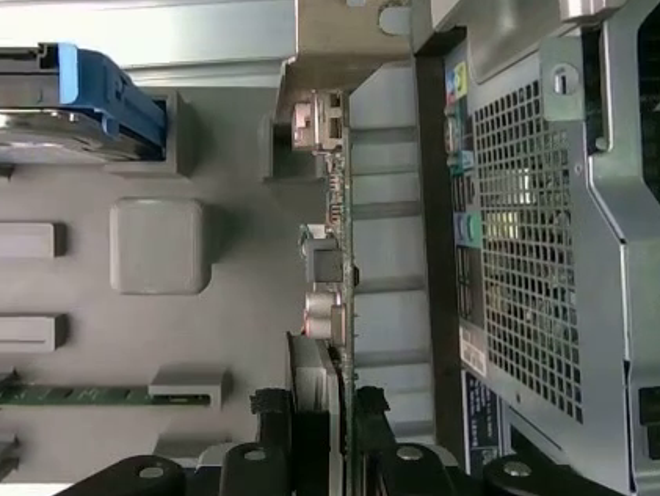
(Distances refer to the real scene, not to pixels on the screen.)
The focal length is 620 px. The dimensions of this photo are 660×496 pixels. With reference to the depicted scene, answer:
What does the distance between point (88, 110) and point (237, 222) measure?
14.7 centimetres

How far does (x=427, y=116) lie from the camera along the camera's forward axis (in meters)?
0.312

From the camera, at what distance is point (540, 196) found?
0.215 m

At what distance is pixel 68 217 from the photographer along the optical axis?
311 mm

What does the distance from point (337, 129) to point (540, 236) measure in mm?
102

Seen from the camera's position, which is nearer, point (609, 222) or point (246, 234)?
point (609, 222)

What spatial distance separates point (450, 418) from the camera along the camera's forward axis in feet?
1.056

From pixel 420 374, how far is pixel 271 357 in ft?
0.265

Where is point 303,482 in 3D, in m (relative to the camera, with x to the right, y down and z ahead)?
(-0.006, 0.051, 0.137)

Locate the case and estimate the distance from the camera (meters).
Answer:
(532, 277), 0.226 meters

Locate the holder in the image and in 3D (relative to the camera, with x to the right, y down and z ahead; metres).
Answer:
(76,353), at (-0.132, 0.055, 0.316)

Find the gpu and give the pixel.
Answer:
[326,294]

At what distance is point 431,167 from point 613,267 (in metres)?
0.151

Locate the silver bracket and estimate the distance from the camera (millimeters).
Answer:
(342, 40), 116 millimeters

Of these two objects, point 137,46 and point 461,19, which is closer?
point 461,19

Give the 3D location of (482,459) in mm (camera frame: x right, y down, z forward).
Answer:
(77, 107, 323)

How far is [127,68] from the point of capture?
12.49 inches

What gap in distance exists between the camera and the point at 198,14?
0.318 metres

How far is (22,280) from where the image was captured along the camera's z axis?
311 millimetres

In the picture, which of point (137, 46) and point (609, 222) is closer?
point (609, 222)

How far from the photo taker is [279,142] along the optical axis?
0.285 metres
